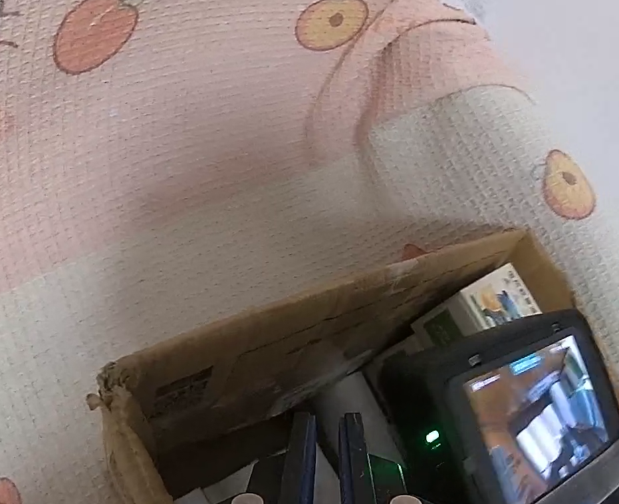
Which of these two is further from the camera: pixel (x=177, y=429), pixel (x=193, y=50)? Tell me briefly. Answer: Measured from the camera, the farther of pixel (x=177, y=429) and pixel (x=193, y=50) is pixel (x=193, y=50).
Pixel (x=352, y=74) and pixel (x=167, y=309): which one is nearer to the camera? Tell me briefly. Answer: Depth-wise, of pixel (x=352, y=74) and pixel (x=167, y=309), the nearer is pixel (x=167, y=309).
Checking: how far is pixel (x=225, y=30) from my camera right now? Tell me briefly. Answer: Measured from the camera, pixel (x=225, y=30) is 12.2 inches away.
how about pixel (x=320, y=71), is it farther than 8 inches from the camera
Write 1 for yes and 0 for no. Answer: 1
How far is pixel (x=520, y=208) from where the picture was taken? Tell me briefly. Answer: Looking through the camera, pixel (x=520, y=208) is about 11.3 inches away.
Can you measure pixel (x=520, y=208) to pixel (x=167, y=309)? Tell me briefly. Answer: Taking depth into account, pixel (x=520, y=208) and pixel (x=167, y=309) are 11.5 inches apart.
Can you estimate how far pixel (x=320, y=71) is from pixel (x=352, y=74)? Tell me briefly. Answer: A string stretched from pixel (x=352, y=74) to pixel (x=320, y=71) would measure 1.3 inches.
